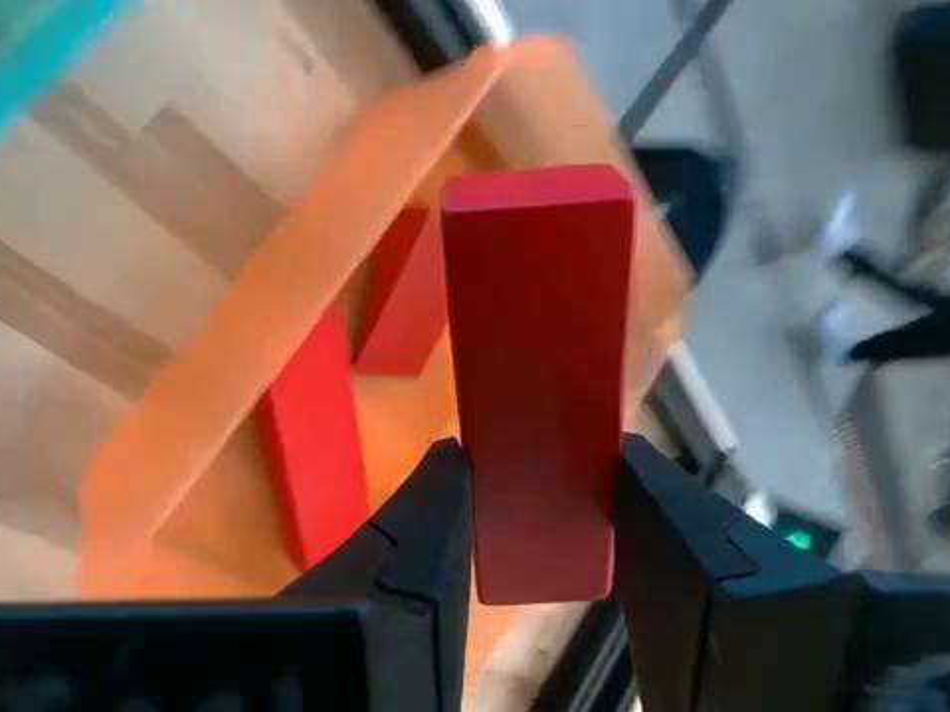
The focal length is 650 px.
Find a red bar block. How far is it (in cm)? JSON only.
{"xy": [537, 224], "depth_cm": 7.8}
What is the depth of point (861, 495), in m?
2.879
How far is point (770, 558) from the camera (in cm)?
6.6
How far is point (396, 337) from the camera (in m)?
0.230
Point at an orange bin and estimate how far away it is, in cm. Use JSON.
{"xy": [181, 533], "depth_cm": 20.3}
